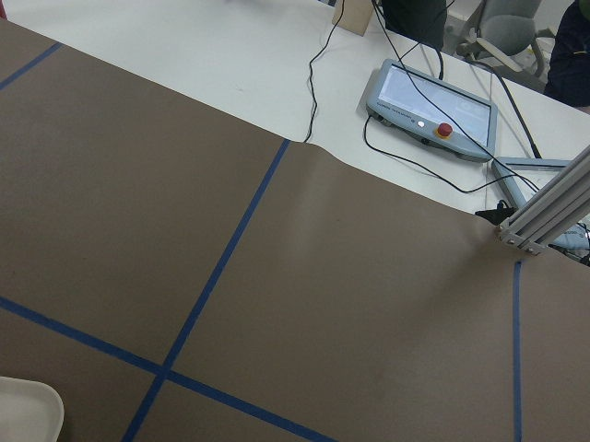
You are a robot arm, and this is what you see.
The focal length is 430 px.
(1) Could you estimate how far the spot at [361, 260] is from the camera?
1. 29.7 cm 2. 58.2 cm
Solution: 2
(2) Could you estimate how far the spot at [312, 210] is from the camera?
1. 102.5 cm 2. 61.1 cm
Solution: 2
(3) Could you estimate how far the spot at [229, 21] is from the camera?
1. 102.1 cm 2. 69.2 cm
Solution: 1
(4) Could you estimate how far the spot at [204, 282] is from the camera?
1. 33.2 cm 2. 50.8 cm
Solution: 2
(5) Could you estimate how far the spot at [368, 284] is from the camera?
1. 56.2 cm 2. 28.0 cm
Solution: 1
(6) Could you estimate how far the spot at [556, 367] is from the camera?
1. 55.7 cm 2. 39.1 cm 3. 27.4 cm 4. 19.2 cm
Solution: 1
